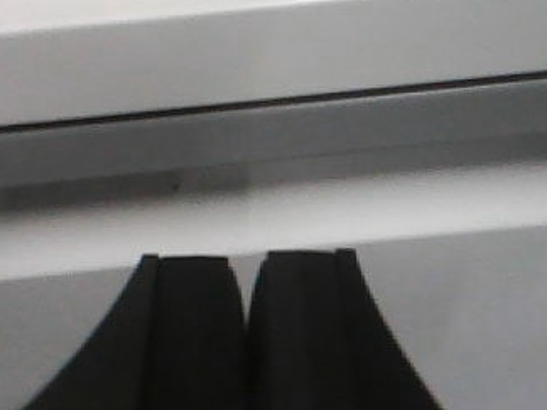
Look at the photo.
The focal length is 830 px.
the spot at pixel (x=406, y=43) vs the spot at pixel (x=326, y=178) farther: The spot at pixel (x=326, y=178).
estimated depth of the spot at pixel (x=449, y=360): 24.1 cm.
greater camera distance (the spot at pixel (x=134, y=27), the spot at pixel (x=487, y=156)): The spot at pixel (x=487, y=156).
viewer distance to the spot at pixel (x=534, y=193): 21.1 cm.
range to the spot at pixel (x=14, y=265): 20.4 cm.
